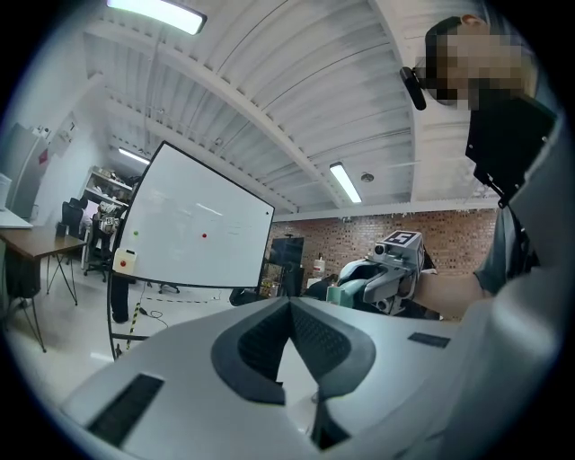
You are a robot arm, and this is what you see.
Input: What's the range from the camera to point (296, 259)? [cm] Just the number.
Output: 353.0
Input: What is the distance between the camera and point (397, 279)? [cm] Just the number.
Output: 17.5
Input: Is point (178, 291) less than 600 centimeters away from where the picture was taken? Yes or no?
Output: yes
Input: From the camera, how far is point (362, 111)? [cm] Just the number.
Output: 150.5
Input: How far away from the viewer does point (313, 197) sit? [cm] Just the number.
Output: 443.0
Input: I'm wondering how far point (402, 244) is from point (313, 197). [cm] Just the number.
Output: 436.0
